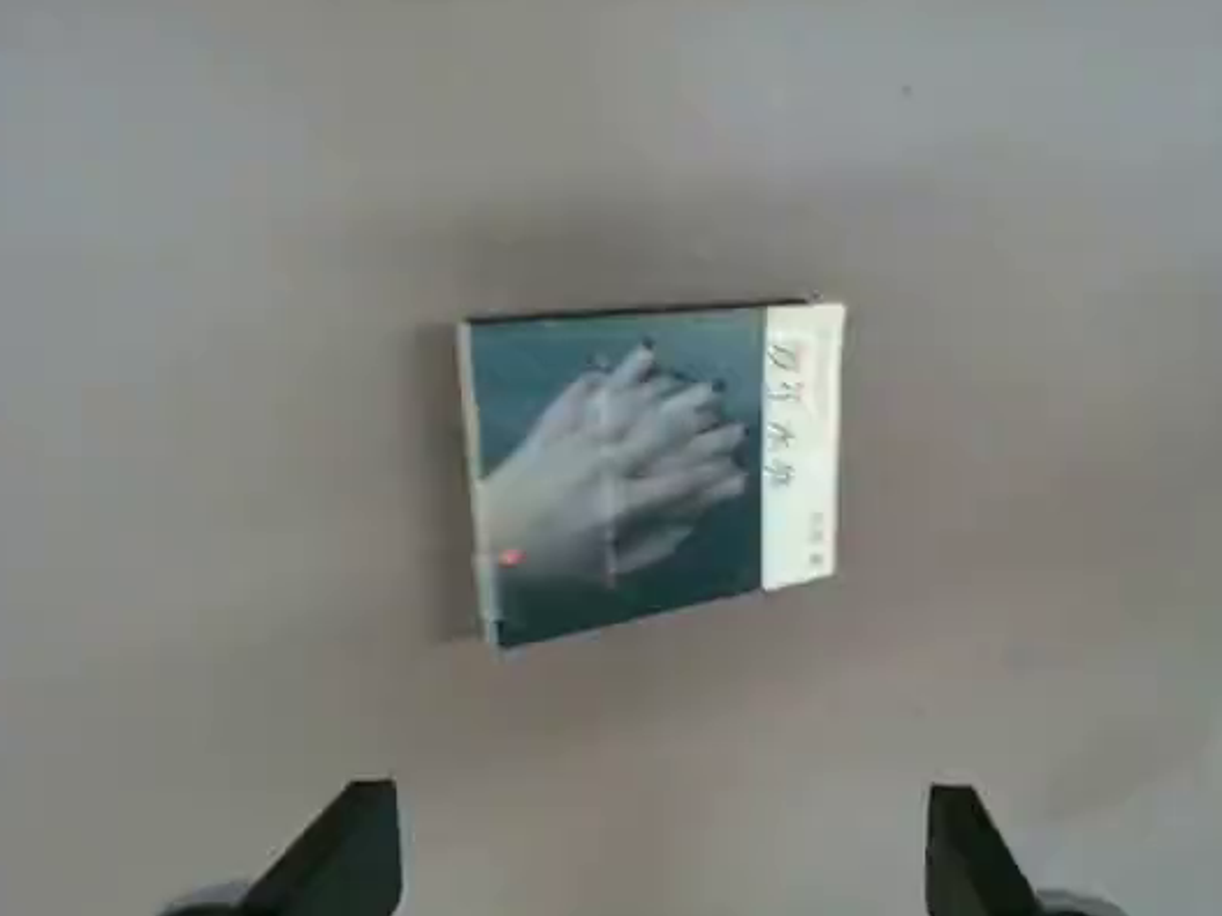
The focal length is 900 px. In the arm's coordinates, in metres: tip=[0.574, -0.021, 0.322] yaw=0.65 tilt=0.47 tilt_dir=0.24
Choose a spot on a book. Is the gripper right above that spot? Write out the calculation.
Book: pixel (652, 448)
Spot straight below the gripper: (428, 429)
Offset right in the picture: about 0.108 m
Offset up in the picture: about -0.017 m
Picture right, in the arm's axes = (cos(yaw), sin(yaw)) = (cos(0.65), sin(0.65)) = (0.796, 0.605)
Picture up, in the arm's axes = (-sin(yaw), cos(yaw)) = (-0.605, 0.796)
Move = offset right * picture right + offset up * picture up = 0.108 * (0.796, 0.605) + (-0.017) * (-0.605, 0.796) = (0.096, 0.052) m
Target = tip + move = (0.574, -0.021) + (0.096, 0.052) = (0.670, 0.031) m
Distance to move = sqrt(0.096^2 + 0.052^2) = 0.109 m
Lined up (within 0.02 m)? 0.109 >= 0.02, so no
